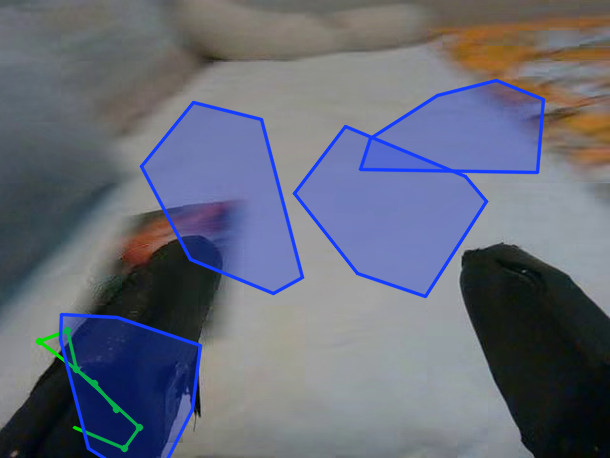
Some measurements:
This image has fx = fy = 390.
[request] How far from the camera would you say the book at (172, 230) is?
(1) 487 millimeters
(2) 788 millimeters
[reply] 1
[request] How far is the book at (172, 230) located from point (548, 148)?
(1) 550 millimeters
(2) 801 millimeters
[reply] 1
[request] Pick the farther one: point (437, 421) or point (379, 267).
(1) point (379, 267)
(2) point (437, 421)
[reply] 1
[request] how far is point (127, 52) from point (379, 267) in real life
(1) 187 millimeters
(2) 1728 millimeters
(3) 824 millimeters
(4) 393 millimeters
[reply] 3
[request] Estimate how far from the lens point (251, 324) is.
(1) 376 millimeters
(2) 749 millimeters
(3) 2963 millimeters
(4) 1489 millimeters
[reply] 1
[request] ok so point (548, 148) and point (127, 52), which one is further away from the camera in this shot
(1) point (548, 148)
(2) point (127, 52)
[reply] 2
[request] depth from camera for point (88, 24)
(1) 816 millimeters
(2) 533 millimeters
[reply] 1
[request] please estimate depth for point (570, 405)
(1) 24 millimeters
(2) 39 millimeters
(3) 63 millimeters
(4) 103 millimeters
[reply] 3
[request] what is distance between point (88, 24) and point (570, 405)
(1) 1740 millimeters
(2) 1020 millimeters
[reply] 2
